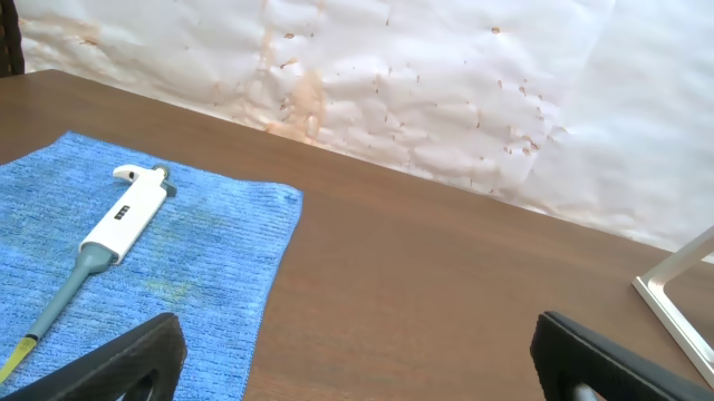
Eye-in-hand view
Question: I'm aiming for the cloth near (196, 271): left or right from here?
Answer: The answer is left.

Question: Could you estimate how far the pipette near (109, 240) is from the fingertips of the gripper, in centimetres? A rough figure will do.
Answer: It measures 28cm.

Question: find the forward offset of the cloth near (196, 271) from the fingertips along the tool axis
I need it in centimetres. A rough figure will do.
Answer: Close to 18cm.

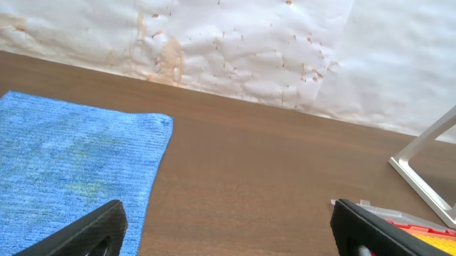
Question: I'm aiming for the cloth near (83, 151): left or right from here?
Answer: The answer is left.

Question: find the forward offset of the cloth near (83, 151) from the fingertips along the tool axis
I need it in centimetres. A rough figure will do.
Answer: Close to 20cm.

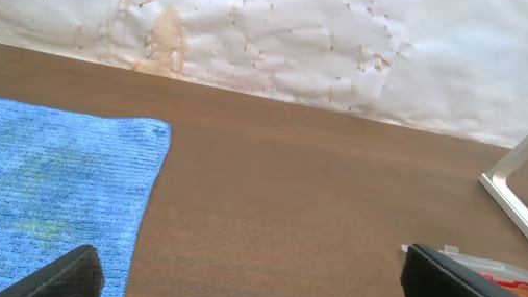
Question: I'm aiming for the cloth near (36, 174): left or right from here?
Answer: The answer is left.

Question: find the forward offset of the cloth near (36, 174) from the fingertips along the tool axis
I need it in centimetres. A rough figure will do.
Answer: Close to 20cm.

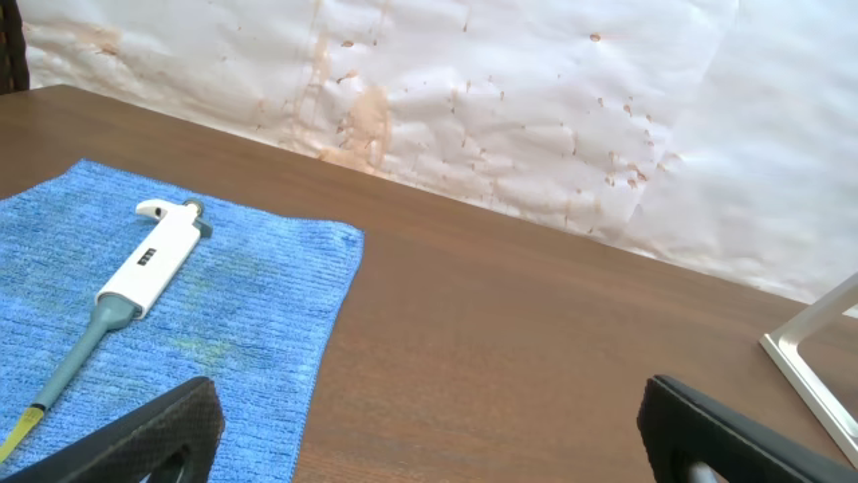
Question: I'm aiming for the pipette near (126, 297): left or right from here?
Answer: The answer is left.

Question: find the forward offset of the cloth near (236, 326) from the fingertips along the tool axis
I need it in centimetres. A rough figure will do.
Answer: Close to 18cm.

